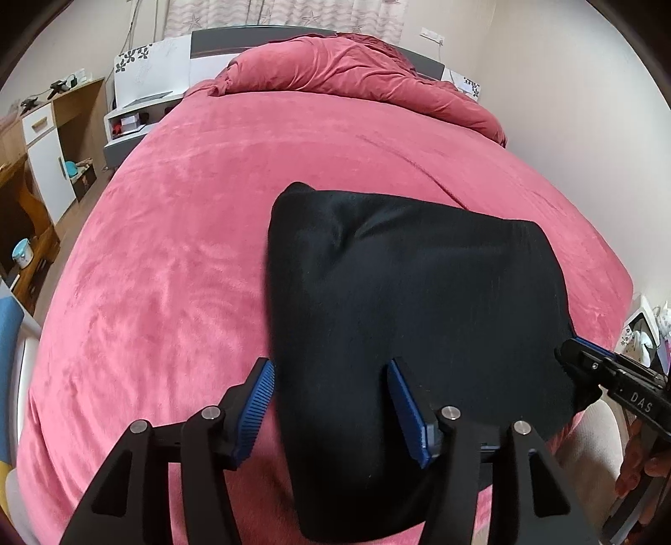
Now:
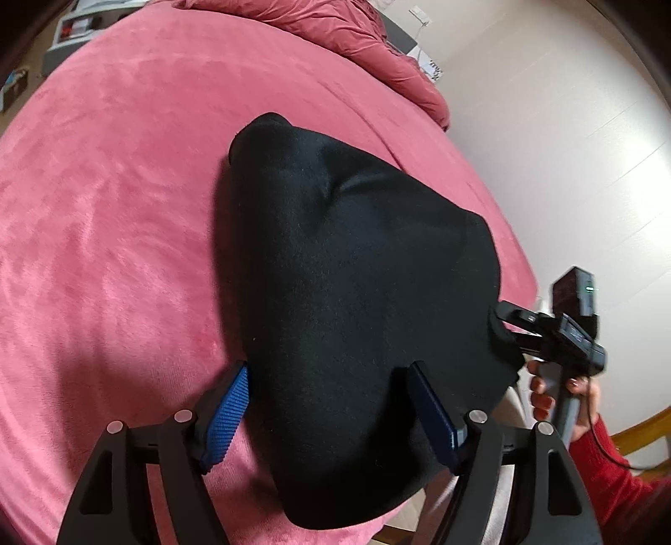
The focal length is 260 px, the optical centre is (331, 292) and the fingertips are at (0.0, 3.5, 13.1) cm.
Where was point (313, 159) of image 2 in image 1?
[325, 215]
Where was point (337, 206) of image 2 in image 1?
[351, 250]
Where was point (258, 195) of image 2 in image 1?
[280, 257]
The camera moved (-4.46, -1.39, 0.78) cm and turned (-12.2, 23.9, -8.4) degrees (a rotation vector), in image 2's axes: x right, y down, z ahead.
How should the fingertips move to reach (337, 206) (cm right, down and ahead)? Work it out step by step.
Same point in image 1: (351, 250)
Lens distortion: small
Corrected for the turn = (351, 250) rotated by (12.2, -23.9, 8.4) degrees = (248, 181)
Shift in x = 248 - 337 = -89 px
Pixels from centre = 248 - 331 = -83 px
Depth = (focal length · move right - pixels from centre · move ahead) / shift = (260 · (-4.46) - (-83) · 0.78) / (-89) = (-1159.6 - (-64.74)) / (-89) = -1094.86 / (-89) = 12.3 cm
Right of the camera ≈ 0.3 cm
Down from the camera ≈ -4.3 cm
From the fingertips = (right, down, depth) - fingertips = (0.3, -4.3, 12.3) - (0.0, 3.5, 13.1) = (0.3, -7.8, -0.8) cm
Would the fingertips close on that exact spot? no
